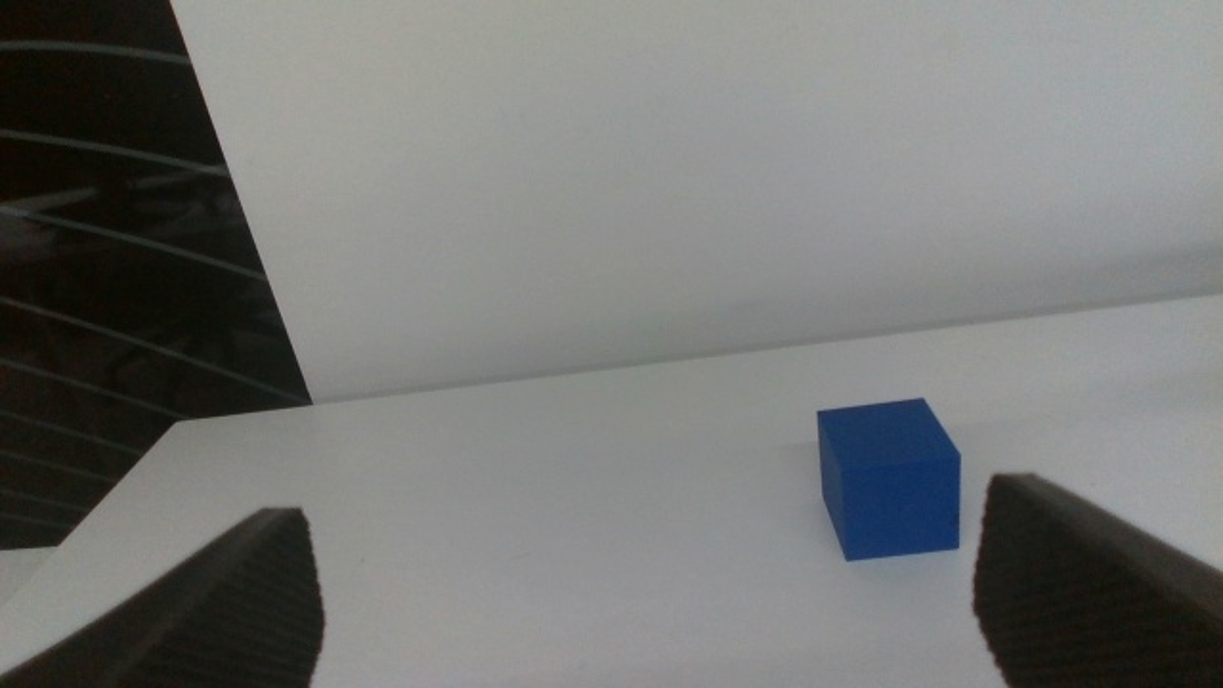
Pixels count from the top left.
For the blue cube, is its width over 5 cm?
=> yes
